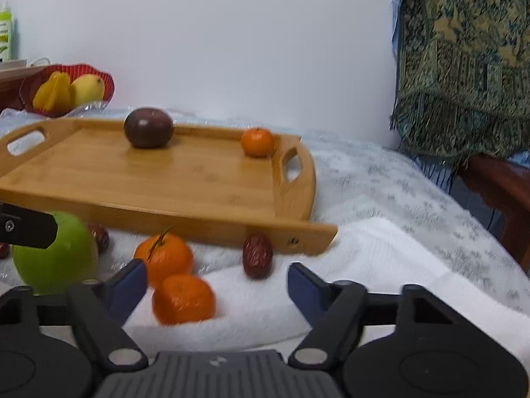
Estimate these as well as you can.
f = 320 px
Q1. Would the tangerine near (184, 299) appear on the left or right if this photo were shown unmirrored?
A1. left

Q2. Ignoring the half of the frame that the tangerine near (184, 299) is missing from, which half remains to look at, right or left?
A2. left

